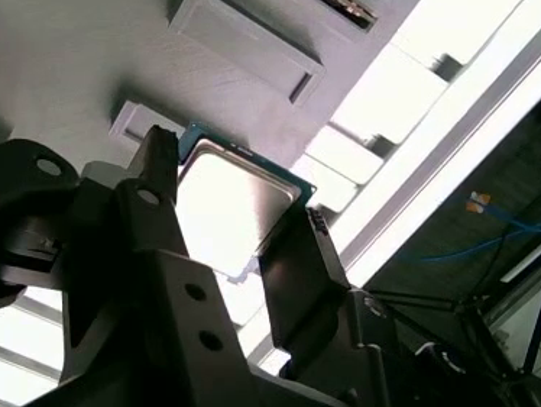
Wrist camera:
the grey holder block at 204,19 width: 1.5 cm.
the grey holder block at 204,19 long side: 5.7 cm.
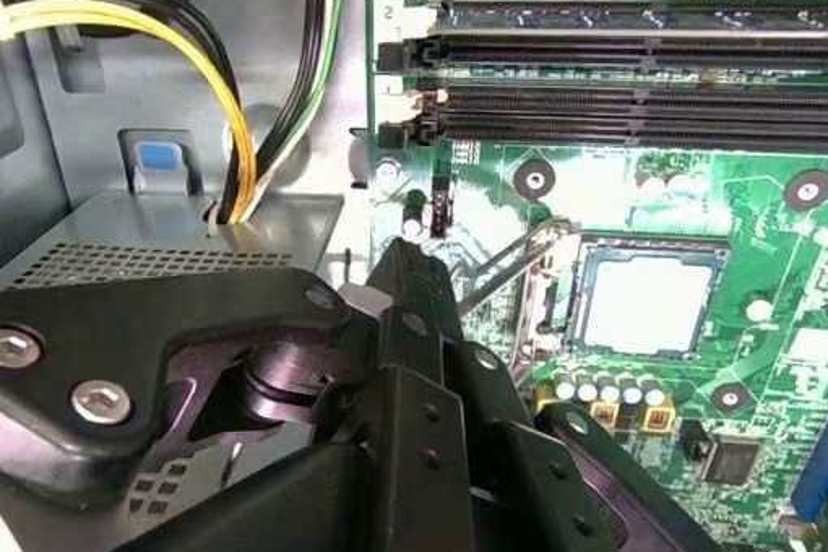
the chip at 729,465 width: 1.6 cm.
